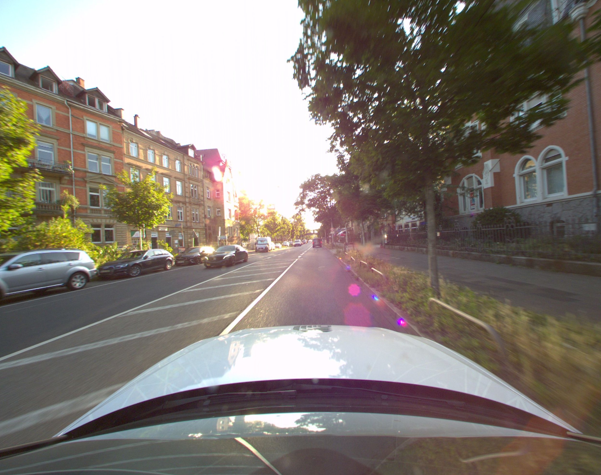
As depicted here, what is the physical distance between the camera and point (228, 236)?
4693cm

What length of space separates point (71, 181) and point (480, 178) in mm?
37368

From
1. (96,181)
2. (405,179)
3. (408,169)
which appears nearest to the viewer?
(408,169)

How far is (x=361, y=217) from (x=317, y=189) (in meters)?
25.4

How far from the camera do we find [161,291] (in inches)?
321

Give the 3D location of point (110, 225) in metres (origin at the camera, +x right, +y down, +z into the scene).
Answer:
(-22.36, -1.35, 28.49)

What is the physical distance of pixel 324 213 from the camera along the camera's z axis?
3468 centimetres

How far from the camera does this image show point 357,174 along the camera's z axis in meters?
6.12

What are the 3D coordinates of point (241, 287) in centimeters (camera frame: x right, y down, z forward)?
(-195, 165, 788)

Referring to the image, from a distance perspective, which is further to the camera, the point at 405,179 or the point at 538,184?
the point at 538,184

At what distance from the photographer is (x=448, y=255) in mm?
11277

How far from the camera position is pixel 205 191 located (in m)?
42.9

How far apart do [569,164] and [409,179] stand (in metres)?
11.9

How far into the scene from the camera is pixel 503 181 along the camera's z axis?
48.5ft

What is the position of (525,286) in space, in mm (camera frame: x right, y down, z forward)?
(4990, 1084, 5032)

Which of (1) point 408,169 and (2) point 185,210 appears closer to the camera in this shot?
(1) point 408,169

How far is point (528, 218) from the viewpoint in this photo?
1311 centimetres

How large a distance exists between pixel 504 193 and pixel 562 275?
1209cm

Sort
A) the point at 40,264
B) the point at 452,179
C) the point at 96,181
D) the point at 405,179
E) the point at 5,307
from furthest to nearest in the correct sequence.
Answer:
the point at 96,181 > the point at 452,179 > the point at 40,264 > the point at 5,307 > the point at 405,179

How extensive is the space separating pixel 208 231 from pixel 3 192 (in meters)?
33.6

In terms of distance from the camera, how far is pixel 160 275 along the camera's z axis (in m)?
13.4

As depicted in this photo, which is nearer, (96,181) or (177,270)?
(177,270)

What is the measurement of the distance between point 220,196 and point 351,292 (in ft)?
143
